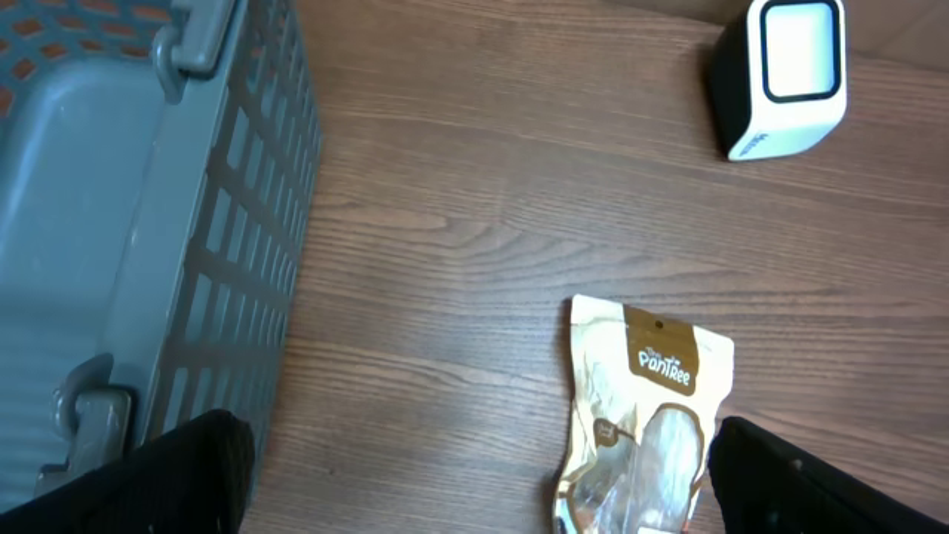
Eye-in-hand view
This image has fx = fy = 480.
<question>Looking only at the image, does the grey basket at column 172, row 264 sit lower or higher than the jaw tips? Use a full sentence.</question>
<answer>In the image, the grey basket at column 172, row 264 appears higher than the jaw tips.</answer>
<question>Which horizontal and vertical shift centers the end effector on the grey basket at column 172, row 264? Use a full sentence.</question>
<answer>To line the gripper up with the grey basket, it should move 9.5 cm to the left and 0.7 cm up.</answer>
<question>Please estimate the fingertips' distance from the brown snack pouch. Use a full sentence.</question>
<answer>The brown snack pouch lies roughly 31.2 cm from the fingertips.</answer>
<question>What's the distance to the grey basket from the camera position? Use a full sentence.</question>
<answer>From the look of it, the grey basket is 15.0 cm from the camera.</answer>
